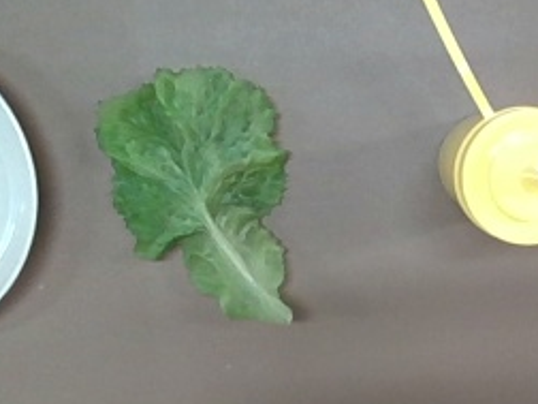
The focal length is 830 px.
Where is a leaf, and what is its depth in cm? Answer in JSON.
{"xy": [193, 148], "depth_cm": 51.9}
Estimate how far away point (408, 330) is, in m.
0.552
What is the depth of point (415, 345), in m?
0.554
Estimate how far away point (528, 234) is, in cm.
37.0
